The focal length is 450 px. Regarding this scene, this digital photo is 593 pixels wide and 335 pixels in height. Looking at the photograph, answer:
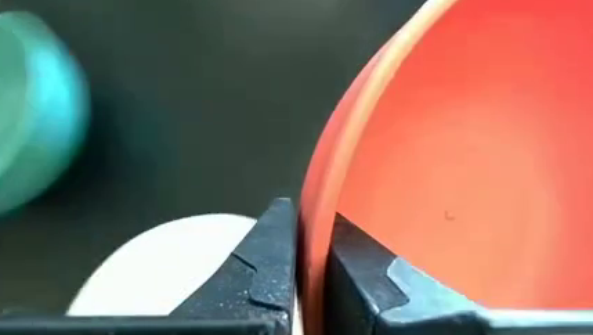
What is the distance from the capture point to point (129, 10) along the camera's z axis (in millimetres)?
374

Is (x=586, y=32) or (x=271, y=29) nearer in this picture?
(x=586, y=32)

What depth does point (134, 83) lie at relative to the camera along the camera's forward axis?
1.119ft

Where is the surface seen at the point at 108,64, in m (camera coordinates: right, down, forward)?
(-0.157, -0.086, 0.359)

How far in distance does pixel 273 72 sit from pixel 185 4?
11.3 cm

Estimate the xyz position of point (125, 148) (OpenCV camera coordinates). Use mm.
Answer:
(-126, -14, 322)

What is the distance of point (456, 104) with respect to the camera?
129 millimetres

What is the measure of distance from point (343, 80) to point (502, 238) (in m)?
0.159

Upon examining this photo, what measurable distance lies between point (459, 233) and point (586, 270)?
0.042 meters

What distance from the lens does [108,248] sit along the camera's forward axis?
0.979 ft

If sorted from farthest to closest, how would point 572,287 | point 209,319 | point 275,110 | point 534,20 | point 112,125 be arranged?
1. point 112,125
2. point 275,110
3. point 572,287
4. point 534,20
5. point 209,319

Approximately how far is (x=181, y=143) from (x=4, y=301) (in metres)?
0.177

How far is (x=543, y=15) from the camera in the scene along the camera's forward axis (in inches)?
4.74

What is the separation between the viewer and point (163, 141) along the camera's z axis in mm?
311

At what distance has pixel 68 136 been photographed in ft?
0.966

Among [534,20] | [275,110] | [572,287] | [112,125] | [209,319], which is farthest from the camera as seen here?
[112,125]

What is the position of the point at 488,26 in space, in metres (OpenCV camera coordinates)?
(0.050, -0.037, 0.119)

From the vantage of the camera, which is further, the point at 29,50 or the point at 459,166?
the point at 29,50

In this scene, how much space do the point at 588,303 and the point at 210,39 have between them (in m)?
0.277

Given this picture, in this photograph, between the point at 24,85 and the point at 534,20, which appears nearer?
the point at 534,20

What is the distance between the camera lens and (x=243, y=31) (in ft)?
1.048

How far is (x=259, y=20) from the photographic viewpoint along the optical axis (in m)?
0.318

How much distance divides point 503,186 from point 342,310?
0.090 m
